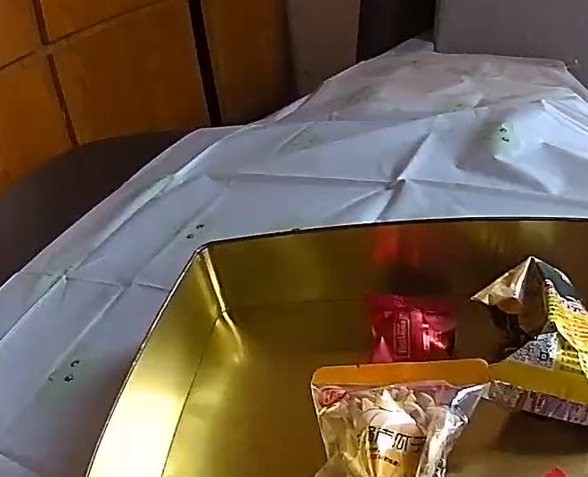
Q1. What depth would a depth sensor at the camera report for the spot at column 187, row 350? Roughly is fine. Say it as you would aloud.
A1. Three hundred one millimetres

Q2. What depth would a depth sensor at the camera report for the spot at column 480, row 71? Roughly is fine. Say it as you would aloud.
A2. Seven hundred sixty-five millimetres

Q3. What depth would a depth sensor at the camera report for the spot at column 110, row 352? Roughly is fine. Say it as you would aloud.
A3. Three hundred forty-nine millimetres

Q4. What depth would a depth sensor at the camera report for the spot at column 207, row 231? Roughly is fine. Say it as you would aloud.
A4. Four hundred fifty-seven millimetres

